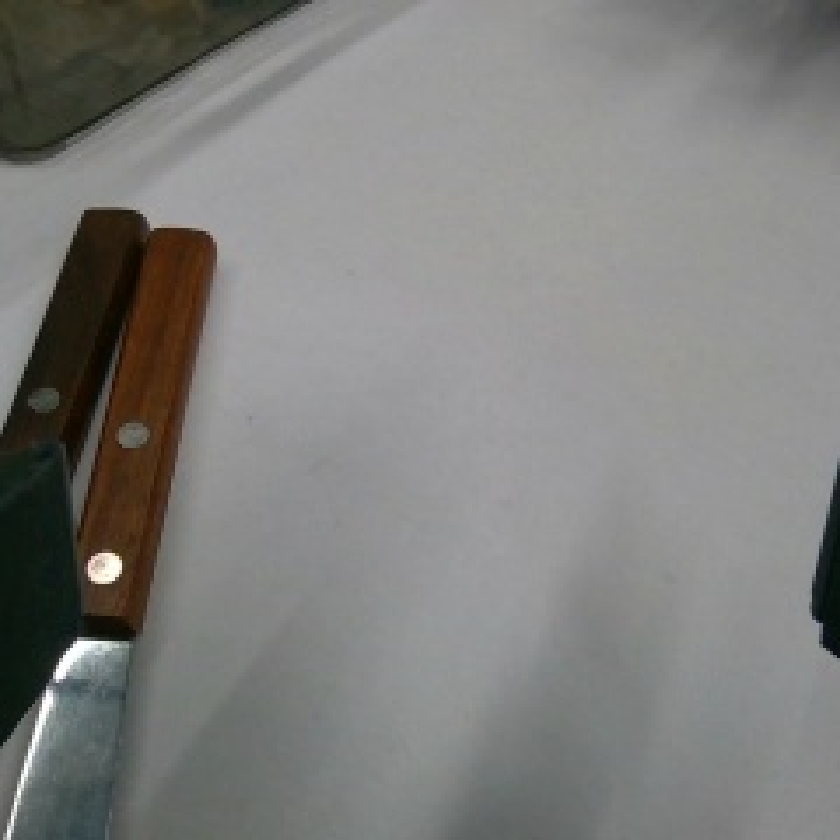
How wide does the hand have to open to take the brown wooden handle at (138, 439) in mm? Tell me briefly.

Edge to edge, the brown wooden handle at (138, 439) spans 13mm.

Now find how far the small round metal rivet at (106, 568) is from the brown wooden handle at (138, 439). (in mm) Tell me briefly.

The brown wooden handle at (138, 439) and the small round metal rivet at (106, 568) are 27mm apart.

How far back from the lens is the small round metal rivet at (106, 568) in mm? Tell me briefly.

Looking through the camera, the small round metal rivet at (106, 568) is about 128mm away.

